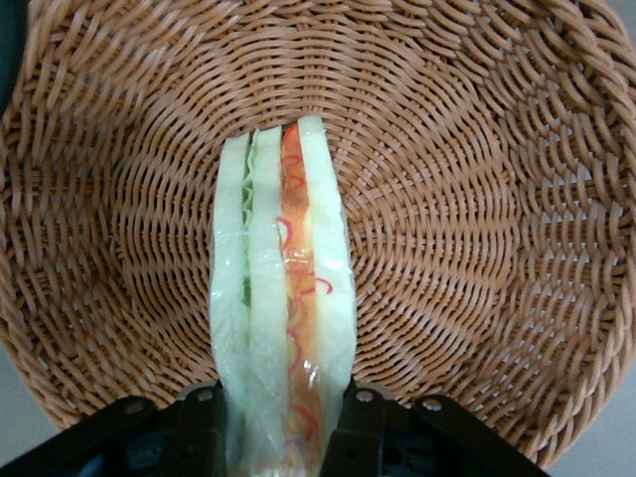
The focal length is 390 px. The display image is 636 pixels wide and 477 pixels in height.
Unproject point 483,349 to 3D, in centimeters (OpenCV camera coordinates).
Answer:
(8.8, 5.7, 20.8)

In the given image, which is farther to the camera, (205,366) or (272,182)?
(205,366)

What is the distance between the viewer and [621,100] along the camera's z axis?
0.143 m

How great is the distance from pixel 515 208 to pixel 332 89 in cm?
11.0

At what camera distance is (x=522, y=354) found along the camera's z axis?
192 mm

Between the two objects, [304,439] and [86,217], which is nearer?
[304,439]

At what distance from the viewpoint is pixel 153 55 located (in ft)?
0.592

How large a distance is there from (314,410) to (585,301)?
0.134m

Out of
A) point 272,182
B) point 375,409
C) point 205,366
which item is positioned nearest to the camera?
point 375,409

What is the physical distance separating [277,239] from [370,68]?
105 millimetres

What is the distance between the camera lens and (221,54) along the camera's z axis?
188 mm

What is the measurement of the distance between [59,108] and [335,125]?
0.125m

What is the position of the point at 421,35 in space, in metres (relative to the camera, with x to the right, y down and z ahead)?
(0.048, -0.098, 0.180)

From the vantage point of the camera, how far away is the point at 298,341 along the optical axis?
0.122 m

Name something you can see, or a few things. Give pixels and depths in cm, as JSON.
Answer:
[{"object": "basket", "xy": [467, 199], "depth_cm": 19.3}, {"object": "sandwich", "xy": [283, 288], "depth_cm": 12.7}]

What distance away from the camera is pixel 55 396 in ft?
0.585

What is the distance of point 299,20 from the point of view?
18.4cm

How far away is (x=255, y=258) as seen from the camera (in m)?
0.131
